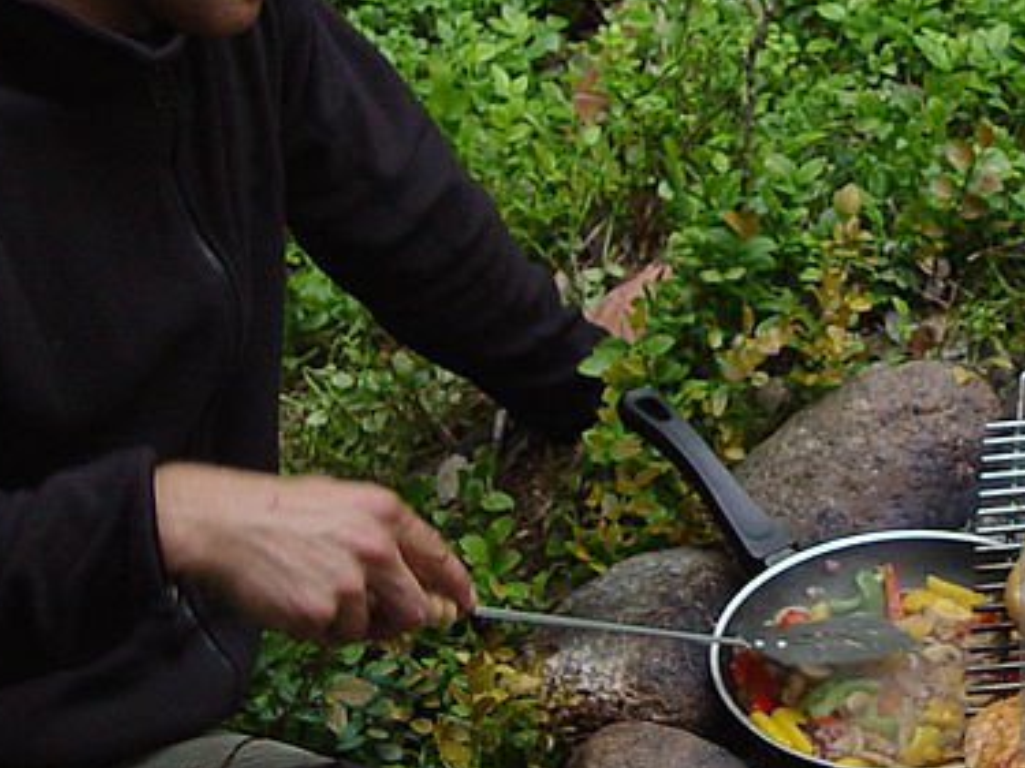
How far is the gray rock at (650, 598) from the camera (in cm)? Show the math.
Endpoints: (719, 550), (564, 722)
Actual size ~ 34.0 cm
Apparent size = sqrt((719 - 564)**2 + (722 - 550)**2) = 232 px
Focal length ~ 2670 px
Distance from the camera = focal length * actual size / apparent size = 2670 * 34.0 / 232 = 391.3 cm
